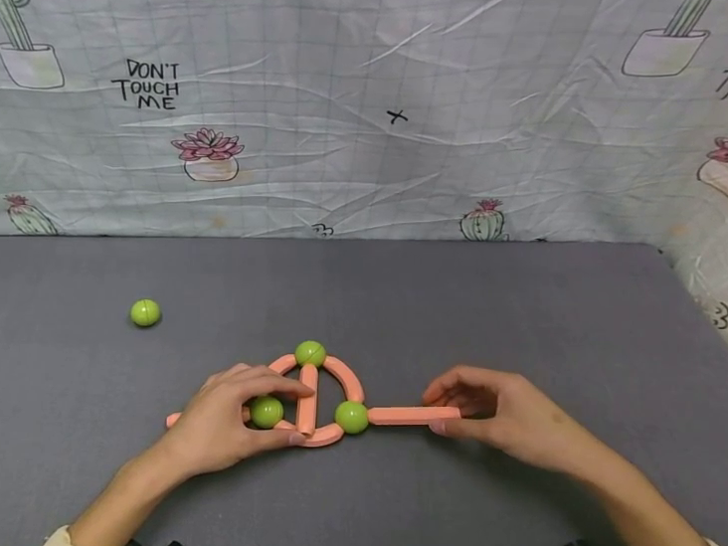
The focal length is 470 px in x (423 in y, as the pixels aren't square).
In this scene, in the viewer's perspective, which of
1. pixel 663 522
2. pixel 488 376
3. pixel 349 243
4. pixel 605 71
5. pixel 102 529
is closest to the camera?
pixel 102 529

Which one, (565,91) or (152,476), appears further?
(565,91)

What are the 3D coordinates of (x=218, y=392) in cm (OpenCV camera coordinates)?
(-13.3, 12.2, 41.2)

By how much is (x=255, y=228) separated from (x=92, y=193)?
226mm

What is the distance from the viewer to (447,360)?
0.57 meters

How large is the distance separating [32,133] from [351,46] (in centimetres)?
37.9

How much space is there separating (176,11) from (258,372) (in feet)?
1.27

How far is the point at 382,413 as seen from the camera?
0.48m

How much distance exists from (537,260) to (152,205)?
0.54 metres

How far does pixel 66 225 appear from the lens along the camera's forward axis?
23.65 inches

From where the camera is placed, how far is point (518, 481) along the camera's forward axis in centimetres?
48.6

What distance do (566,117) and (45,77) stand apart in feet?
1.87

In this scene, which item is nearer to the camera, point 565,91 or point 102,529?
point 102,529

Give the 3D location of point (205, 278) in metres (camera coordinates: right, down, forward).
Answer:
(-0.215, 0.009, 0.610)

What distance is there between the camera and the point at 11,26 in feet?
1.26

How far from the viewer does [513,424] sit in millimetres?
424

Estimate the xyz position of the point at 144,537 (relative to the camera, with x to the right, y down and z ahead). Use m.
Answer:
(-0.196, 0.264, 0.393)

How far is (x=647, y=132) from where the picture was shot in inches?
23.58

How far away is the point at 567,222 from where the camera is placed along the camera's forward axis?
2.346 ft

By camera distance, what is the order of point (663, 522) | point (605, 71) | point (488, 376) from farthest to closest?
point (605, 71) → point (488, 376) → point (663, 522)

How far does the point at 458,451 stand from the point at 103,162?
0.54m

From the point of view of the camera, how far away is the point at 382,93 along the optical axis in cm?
49.6

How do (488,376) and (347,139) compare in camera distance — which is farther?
(347,139)
